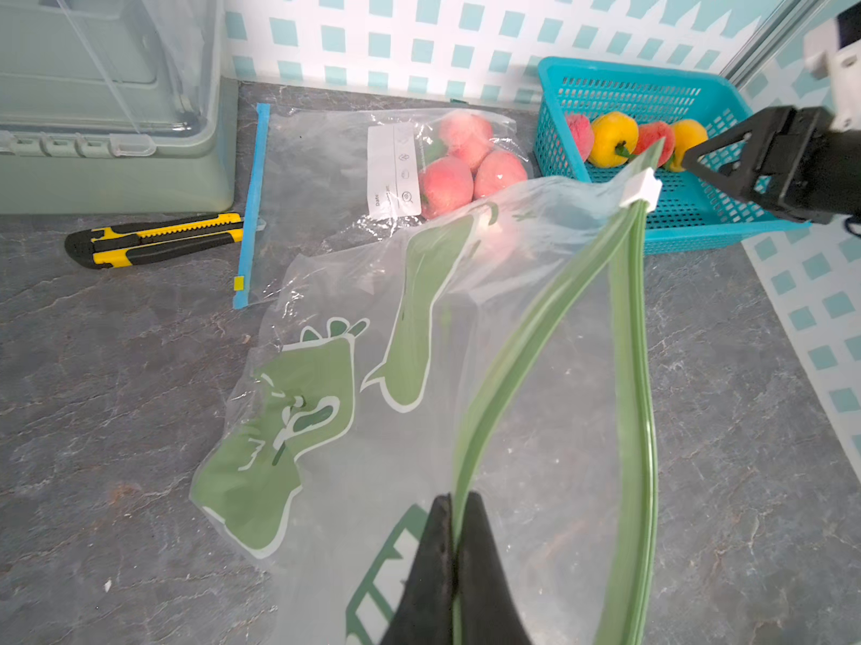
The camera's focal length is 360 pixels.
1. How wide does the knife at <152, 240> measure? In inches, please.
1.5
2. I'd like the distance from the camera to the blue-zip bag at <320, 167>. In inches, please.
17.3
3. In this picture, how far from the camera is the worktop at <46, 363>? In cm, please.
30.2
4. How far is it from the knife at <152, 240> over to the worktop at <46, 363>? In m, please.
0.126
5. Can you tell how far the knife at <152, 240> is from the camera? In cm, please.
34.9
